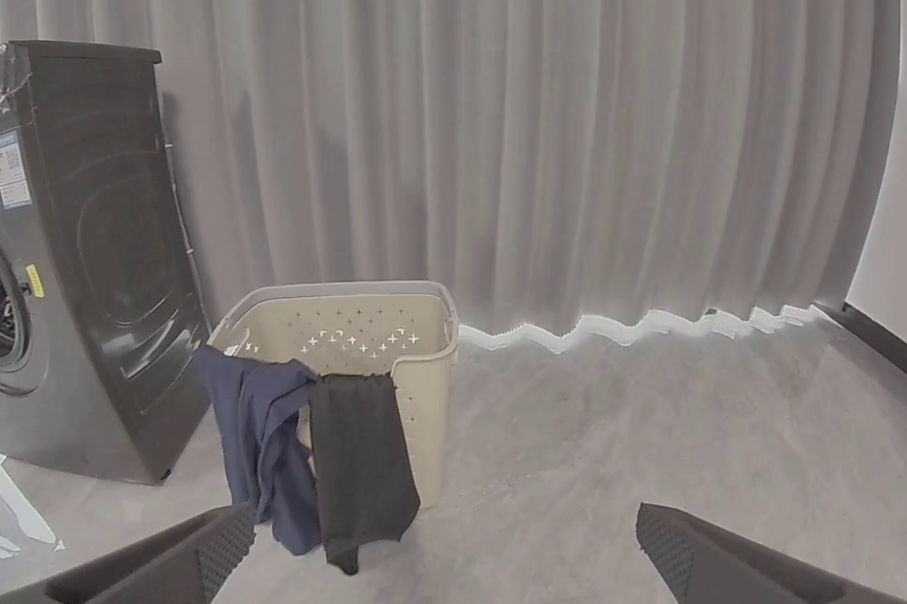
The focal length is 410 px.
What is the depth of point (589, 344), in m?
1.19
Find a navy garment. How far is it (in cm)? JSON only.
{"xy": [254, 433], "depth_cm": 52.6}
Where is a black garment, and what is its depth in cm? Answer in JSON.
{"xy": [360, 462], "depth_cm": 54.9}
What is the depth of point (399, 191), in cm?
102.1
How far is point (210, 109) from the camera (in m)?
0.91
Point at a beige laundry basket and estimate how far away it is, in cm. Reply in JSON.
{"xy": [394, 331], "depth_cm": 78.9}
